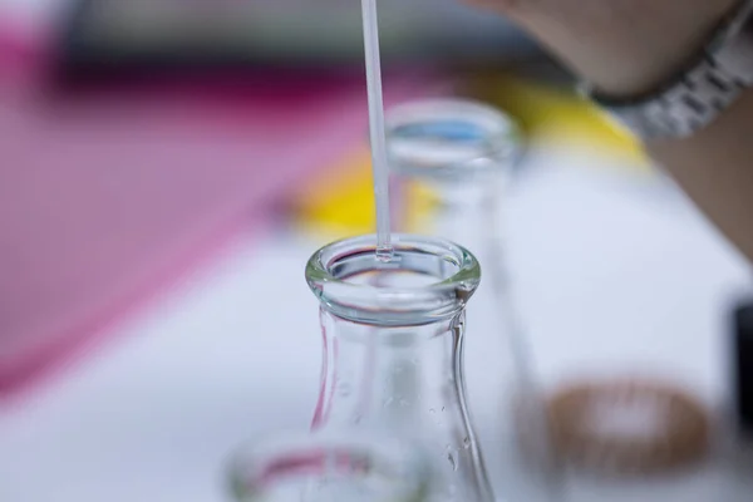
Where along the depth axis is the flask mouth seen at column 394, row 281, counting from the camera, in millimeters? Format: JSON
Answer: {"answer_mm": 340}
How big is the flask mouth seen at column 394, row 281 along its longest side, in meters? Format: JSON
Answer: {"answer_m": 0.035}
